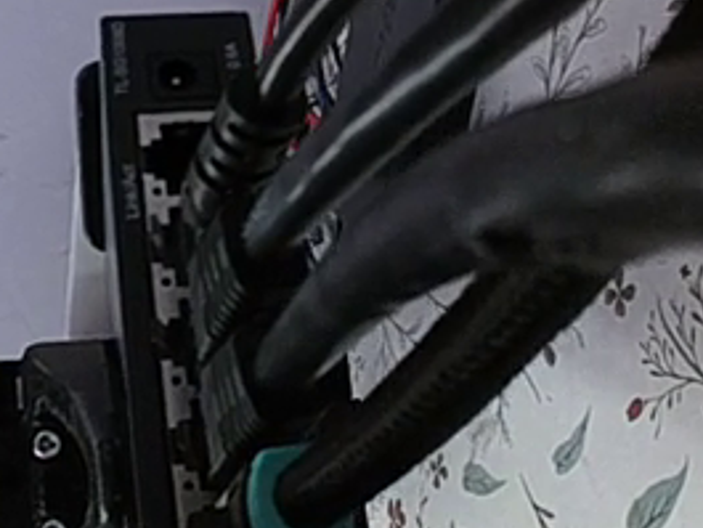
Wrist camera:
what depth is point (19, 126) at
69.8 cm.

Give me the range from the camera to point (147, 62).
13.7 cm.

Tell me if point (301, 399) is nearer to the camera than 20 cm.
Yes.

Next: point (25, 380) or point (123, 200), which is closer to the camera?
Point (123, 200).

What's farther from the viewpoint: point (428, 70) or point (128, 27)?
Point (128, 27).

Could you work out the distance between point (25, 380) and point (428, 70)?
17.4 cm.

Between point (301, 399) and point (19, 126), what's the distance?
67.9 cm.

